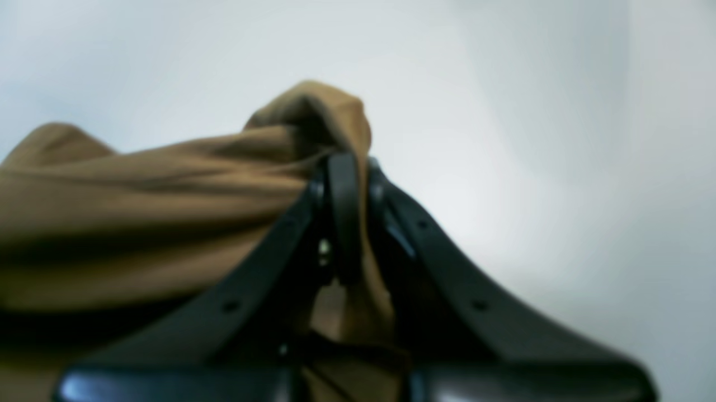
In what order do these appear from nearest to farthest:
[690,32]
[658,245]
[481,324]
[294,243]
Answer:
[481,324] → [294,243] → [658,245] → [690,32]

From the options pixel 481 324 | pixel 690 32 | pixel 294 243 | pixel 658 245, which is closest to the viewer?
pixel 481 324

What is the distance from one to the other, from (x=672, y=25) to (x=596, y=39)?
6.2 centimetres

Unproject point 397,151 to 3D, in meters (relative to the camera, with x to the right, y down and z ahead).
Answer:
(0.025, -0.032, 0.197)

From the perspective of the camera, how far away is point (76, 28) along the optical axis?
278 millimetres

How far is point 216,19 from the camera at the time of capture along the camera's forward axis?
0.876 feet

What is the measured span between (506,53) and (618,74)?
76 millimetres

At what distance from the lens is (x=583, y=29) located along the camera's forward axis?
23.1 centimetres

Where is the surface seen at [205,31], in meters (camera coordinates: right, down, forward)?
(-0.132, -0.146, 0.261)

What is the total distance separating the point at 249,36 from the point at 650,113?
0.297 m

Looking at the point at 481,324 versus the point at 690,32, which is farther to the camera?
the point at 690,32

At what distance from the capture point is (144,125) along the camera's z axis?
22.1 centimetres

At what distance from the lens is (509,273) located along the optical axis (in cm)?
16.0

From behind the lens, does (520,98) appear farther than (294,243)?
Yes

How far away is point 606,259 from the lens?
159 mm

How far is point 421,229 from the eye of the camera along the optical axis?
0.266ft

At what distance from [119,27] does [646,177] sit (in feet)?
1.383

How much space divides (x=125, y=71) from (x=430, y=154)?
253mm

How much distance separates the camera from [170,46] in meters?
0.256

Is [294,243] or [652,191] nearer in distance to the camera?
[294,243]

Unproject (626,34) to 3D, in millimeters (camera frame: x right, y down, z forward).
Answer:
(200, -125, 226)

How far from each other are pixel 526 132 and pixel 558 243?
2.91 inches

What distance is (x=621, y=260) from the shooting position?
0.520ft
